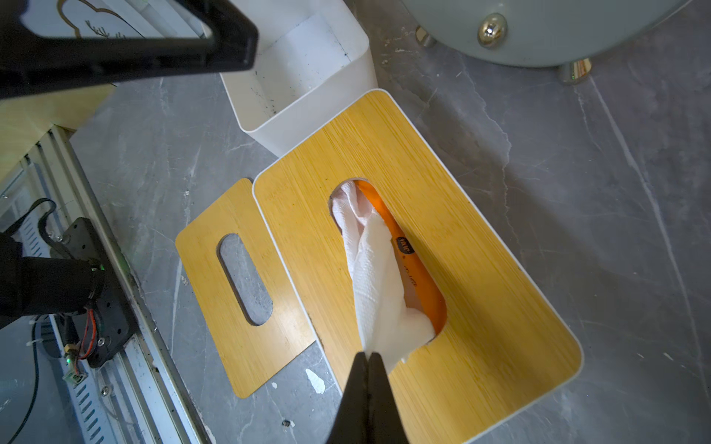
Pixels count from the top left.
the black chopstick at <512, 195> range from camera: Black chopstick not found.
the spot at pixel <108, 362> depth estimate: 0.299 m.
